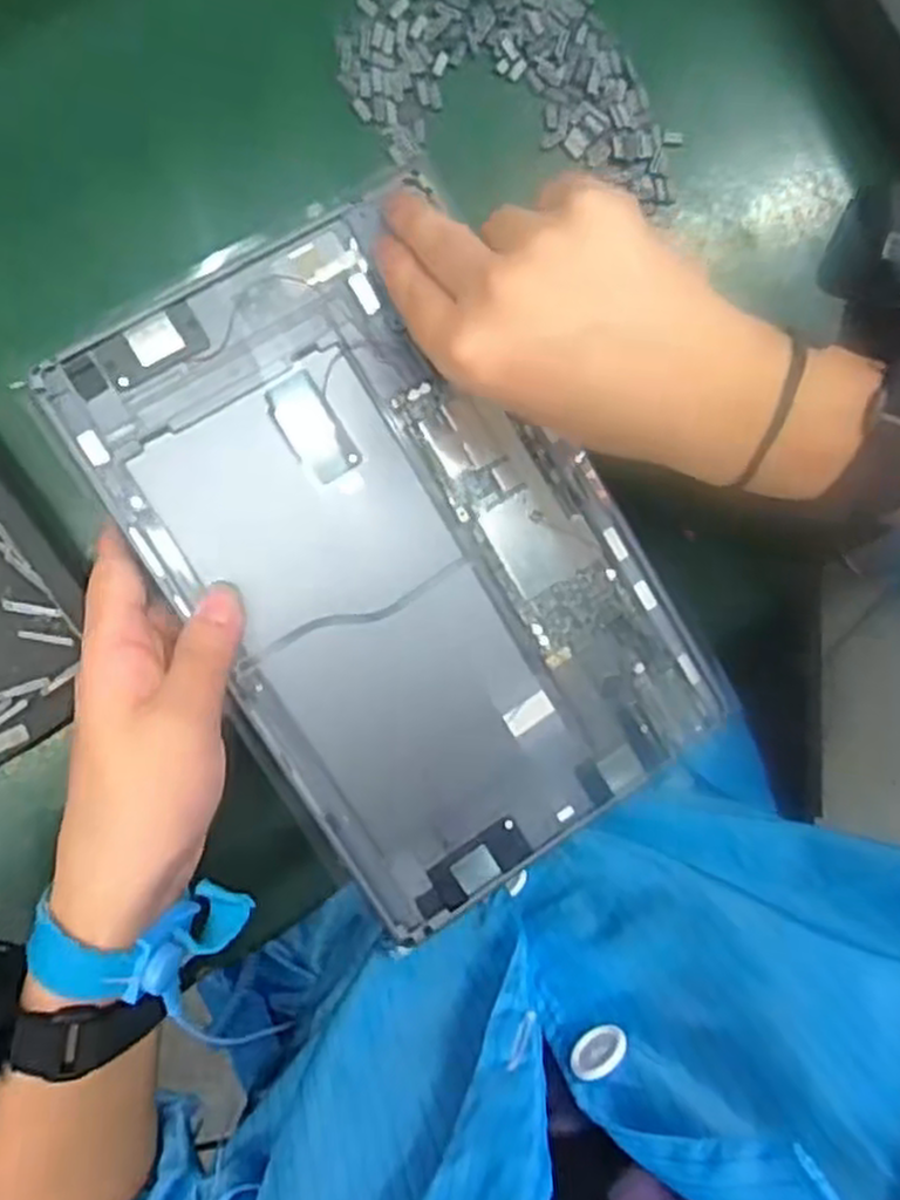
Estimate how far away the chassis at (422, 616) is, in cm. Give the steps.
Edge pixels: (199, 271), (567, 834)
True size ≈ 26.0 cm
Apparent size = √((567 - 199)² + (834 - 271)²) = 673 px
Focal length ≈ 870 px
Distance from the camera = focal length × true size / apparent size = 870 × 26.0 / 673 = 33.6 cm
